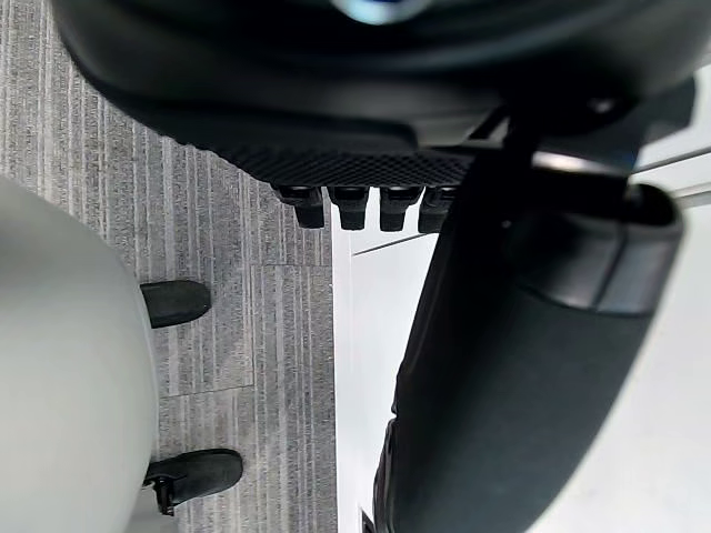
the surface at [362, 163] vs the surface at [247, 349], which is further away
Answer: Between the surface at [362, 163] and the surface at [247, 349], the object deeper in the scene is the surface at [247, 349].
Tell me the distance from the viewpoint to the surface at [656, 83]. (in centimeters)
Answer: The surface at [656, 83] appears at a camera distance of 4.5 cm.
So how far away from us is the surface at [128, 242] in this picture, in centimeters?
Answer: The depth of the surface at [128, 242] is 49.9 cm.
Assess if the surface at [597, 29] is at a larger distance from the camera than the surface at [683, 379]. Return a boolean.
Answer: false
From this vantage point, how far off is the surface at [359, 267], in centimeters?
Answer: The distance from the camera to the surface at [359, 267] is 52.5 cm.
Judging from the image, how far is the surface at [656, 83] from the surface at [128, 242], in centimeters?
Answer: The Euclidean distance from the surface at [656, 83] to the surface at [128, 242] measures 61.1 cm.
